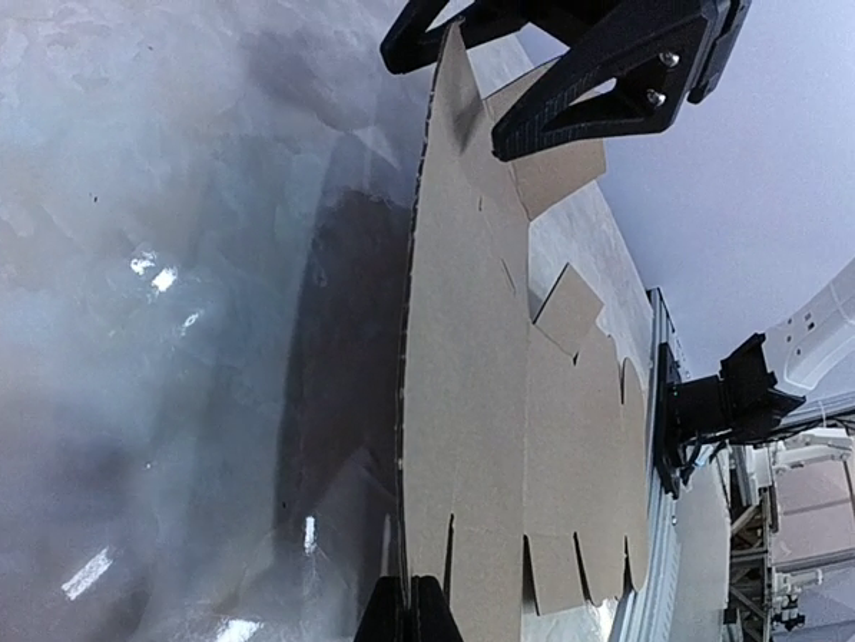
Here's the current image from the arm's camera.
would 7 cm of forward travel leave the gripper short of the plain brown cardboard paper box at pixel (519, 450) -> Yes.
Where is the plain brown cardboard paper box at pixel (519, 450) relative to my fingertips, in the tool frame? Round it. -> 6 cm right, 6 cm down and 12 cm forward.
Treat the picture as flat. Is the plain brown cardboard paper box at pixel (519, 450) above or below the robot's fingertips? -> Above.
